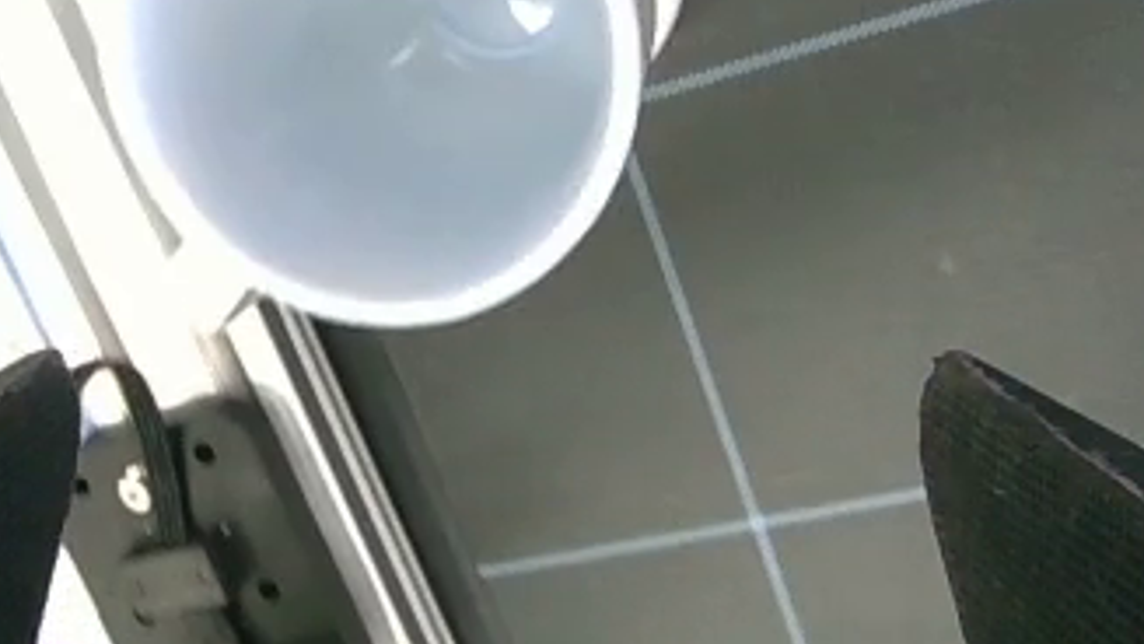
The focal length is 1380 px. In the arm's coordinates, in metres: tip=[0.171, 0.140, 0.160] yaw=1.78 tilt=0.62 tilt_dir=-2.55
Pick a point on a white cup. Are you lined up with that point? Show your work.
White cup: at (390, 15)
Spot straight below the gripper: (692, 108)
Error right in the picture: about -0.055 m
Error up in the picture: about 0.022 m
Picture right, in the arm's axes = (cos(yaw), sin(yaw)) = (cos(1.78), sin(1.78)) = (-0.208, 0.978)
Picture up, in the arm's axes = (-sin(yaw), cos(yaw)) = (-0.978, -0.208)
Move = error right * picture right + error up * picture up = -0.055 * (-0.208, 0.978) + 0.022 * (-0.978, -0.208) = (-0.010, -0.058) m
Target = tip + move = (0.171, 0.140) + (-0.010, -0.058) = (0.161, 0.082) m
Distance to move = sqrt((-0.010)^2 + (-0.058)^2) = 0.059 m
Lined up (within 0.02 m)? 0.059 >= 0.02, so no
